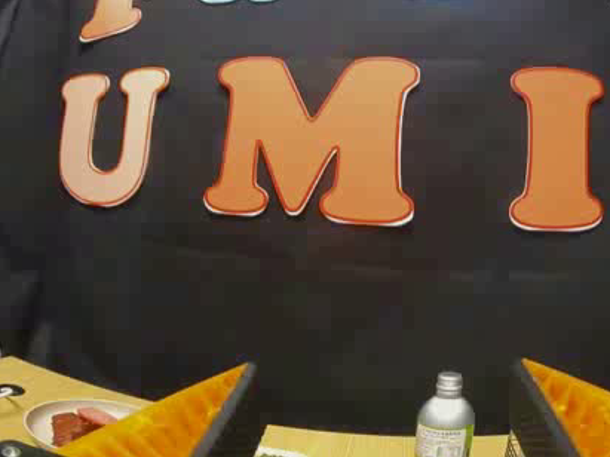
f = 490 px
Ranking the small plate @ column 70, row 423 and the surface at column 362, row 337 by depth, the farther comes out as the surface at column 362, row 337.
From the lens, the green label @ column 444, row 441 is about 43 centimetres away.
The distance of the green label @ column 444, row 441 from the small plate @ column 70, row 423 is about 47 centimetres.
